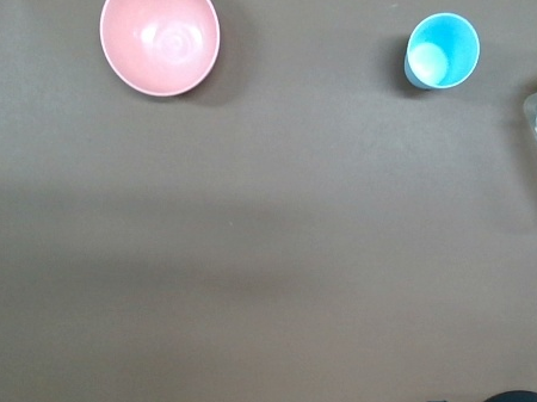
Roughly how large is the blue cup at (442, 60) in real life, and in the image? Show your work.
Actual size ≈ 8.6 cm
Endpoints: (442, 13), (442, 88)
Apparent size = 88 − 13 = 75 px
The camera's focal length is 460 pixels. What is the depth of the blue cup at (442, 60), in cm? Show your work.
Depth = focal length × actual size ÷ apparent size = 460 × 8.6 ÷ 75 = 52.7 cm
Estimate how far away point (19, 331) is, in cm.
63.3
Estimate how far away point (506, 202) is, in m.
0.60
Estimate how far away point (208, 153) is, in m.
0.59
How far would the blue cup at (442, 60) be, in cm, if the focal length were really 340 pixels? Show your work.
Depth = focal length × actual size ÷ apparent size = 340 × 8.6 ÷ 75 = 39.0 cm
